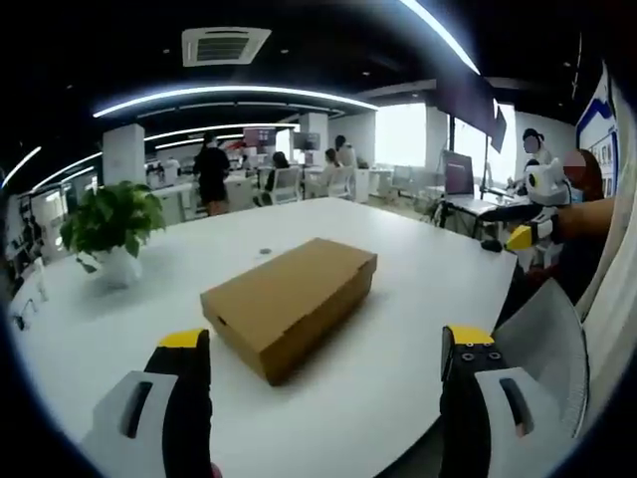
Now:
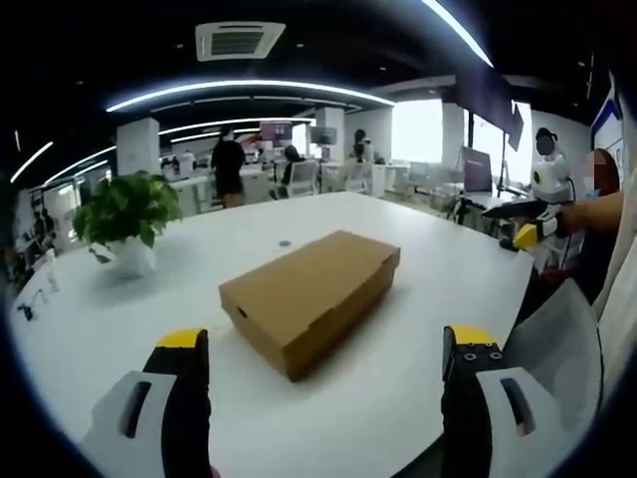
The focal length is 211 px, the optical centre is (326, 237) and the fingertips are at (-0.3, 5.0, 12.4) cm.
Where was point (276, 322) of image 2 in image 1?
[253, 328]
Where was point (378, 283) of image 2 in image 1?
[355, 289]
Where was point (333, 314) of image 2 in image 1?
[308, 320]
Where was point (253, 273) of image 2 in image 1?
[233, 281]
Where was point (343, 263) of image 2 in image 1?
[320, 270]
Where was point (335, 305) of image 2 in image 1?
[310, 311]
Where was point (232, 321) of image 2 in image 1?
[213, 328]
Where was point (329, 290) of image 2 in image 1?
[306, 296]
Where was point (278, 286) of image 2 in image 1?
[256, 294]
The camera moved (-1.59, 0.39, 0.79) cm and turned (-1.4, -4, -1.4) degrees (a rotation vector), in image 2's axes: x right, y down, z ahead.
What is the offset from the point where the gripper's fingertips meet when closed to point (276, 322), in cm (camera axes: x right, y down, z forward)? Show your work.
Match in image 1: (253, 328)
Lens distortion: too large to triangulate
Depth ≈ 22.4 cm
Right of the camera ≈ -5.8 cm
Down from the camera ≈ 9.7 cm
Offset = (right, down, depth) − fingertips = (-5.8, 9.7, 22.4) − (-0.3, 5.0, 12.4) = (-5.5, 4.7, 10.0) cm
Between the fingers? no
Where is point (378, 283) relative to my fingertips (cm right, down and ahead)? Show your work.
Match in image 1: (355, 289)
Lens distortion: small
Without the rotation = (355, 289) rotated by (1.4, 4, 1.4) degrees = (369, 285)
Shift in x = 369 − 378 = -9 px, too small to triangulate
Depth ≈ 35.4 cm
Right of the camera ≈ 9.2 cm
Down from the camera ≈ 8.0 cm
Offset = (right, down, depth) − fingertips = (9.2, 8.0, 35.4) − (-0.3, 5.0, 12.4) = (9.5, 3.0, 23.0) cm
Between the fingers? no
